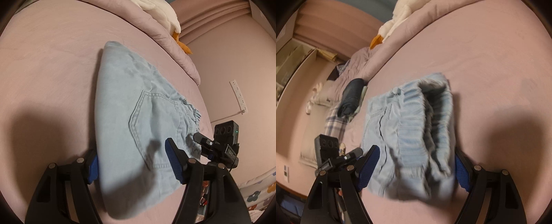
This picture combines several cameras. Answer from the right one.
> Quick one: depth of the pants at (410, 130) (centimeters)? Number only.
9
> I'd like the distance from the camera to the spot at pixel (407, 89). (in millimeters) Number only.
103
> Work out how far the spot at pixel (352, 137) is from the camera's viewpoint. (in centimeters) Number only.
45
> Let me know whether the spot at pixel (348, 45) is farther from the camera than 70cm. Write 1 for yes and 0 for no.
1
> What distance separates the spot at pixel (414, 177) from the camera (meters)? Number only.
0.08
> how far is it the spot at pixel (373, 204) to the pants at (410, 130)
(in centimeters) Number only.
21
